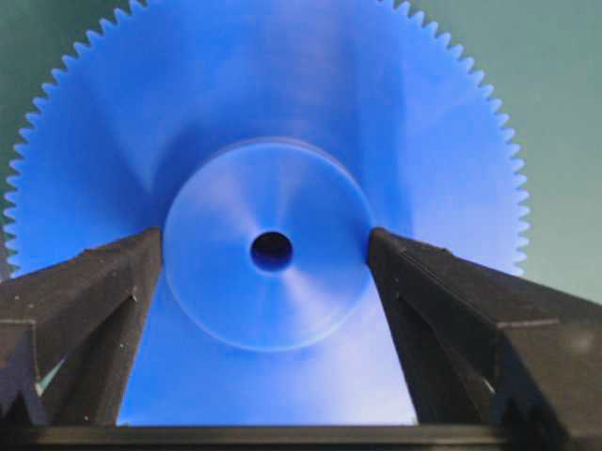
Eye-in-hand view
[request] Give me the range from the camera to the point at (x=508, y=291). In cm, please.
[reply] 10.5cm
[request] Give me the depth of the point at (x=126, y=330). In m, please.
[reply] 0.140m
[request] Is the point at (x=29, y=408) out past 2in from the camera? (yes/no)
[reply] yes
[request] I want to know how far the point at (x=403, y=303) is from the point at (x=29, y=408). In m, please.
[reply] 0.081m
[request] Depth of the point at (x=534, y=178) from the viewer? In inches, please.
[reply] 7.0in
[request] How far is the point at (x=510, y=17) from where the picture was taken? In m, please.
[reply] 0.162m
